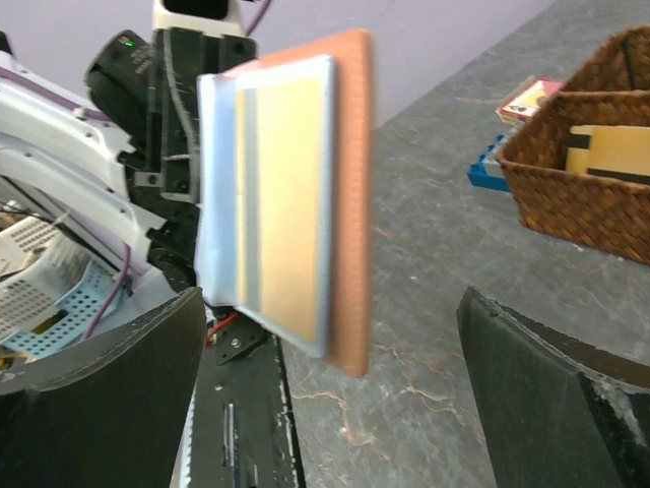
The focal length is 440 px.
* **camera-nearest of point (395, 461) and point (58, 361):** Point (58, 361).
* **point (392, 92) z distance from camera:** 79.4 cm.
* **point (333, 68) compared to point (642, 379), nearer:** Point (642, 379).
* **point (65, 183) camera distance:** 46.3 cm.
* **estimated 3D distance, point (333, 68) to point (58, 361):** 9.8 cm.
